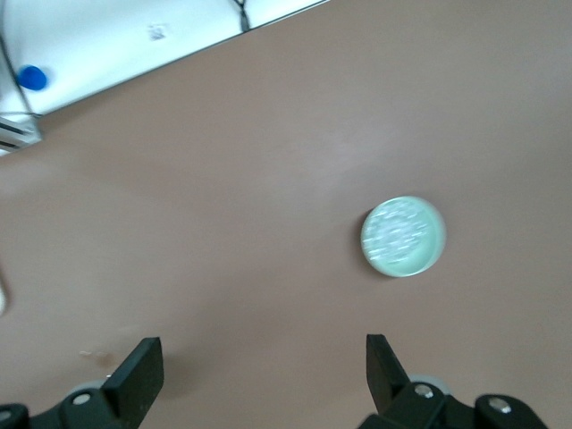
What's the camera depth reading for the spot at pixel <91, 265>?
I'd say 24.4 inches.
the depth at the spot at pixel <61, 412>?
Approximately 3.9 inches.
At what distance from the camera does the spot at pixel <108, 65> appear?
I'd estimate 23.9 inches.
How far is the spot at pixel <108, 65> away from the spot at pixel <82, 365>?
Best guess: 21.2 inches.
How far back from the lens is the spot at pixel <119, 15>?
That's 23.6 inches.
